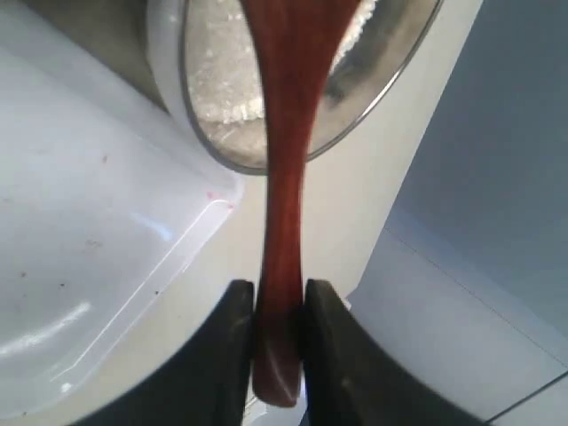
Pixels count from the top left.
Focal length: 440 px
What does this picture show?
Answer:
A dark gripper holds a reddish-brown utensil above a metal-rimmed container with white grain-like contents, next to a white tray or dish.
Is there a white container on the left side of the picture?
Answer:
Yes, there is a white container on the left.
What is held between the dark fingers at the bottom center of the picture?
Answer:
It is a reddish-brown utensil that looks like a spoon.
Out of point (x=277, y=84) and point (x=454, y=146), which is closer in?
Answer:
Point (x=277, y=84).
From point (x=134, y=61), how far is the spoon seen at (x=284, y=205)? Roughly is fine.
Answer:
11 centimetres.
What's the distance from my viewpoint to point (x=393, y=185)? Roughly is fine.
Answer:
54 centimetres.
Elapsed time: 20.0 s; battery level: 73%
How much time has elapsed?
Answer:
20.0 s
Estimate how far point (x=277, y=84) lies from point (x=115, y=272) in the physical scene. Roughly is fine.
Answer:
20 centimetres.
